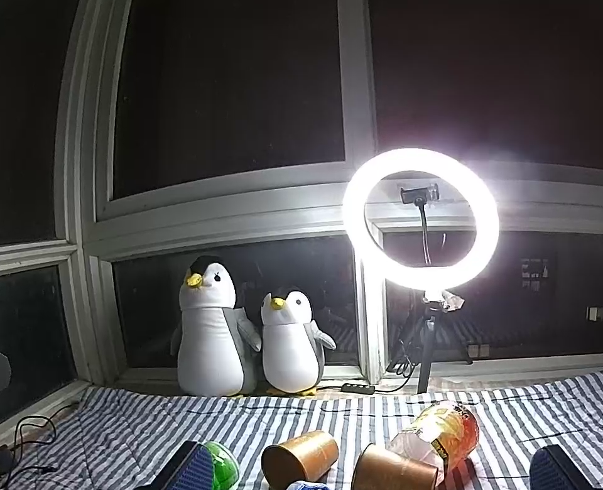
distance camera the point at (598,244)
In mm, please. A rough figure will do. 700
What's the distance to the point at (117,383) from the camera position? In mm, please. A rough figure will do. 917
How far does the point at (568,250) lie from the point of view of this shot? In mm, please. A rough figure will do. 720
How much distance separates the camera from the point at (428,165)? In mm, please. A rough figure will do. 564
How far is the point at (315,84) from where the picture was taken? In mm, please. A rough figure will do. 804
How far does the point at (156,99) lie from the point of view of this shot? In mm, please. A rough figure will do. 896
